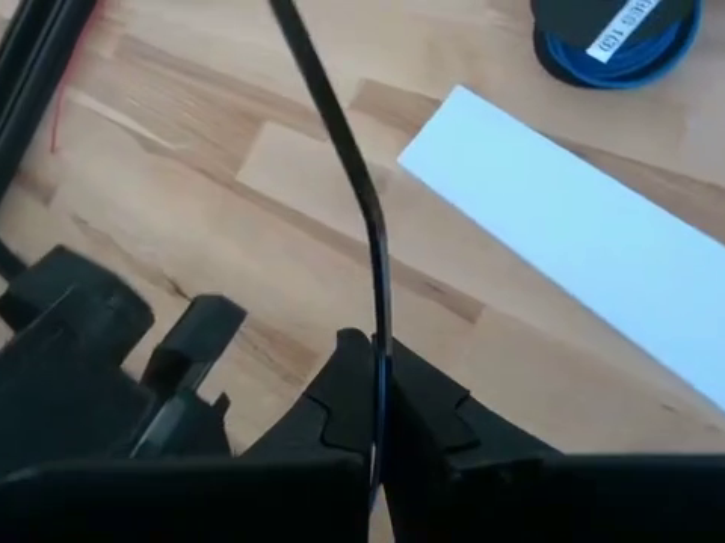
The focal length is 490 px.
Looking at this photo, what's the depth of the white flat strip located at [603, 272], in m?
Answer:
0.222 meters
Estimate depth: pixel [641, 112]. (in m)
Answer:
0.231 meters
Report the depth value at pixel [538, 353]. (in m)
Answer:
0.227 meters
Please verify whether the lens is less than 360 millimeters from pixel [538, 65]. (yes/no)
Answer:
Yes
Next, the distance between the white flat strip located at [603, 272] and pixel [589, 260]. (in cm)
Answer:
0.8 centimeters
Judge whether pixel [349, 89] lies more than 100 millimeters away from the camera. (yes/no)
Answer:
Yes
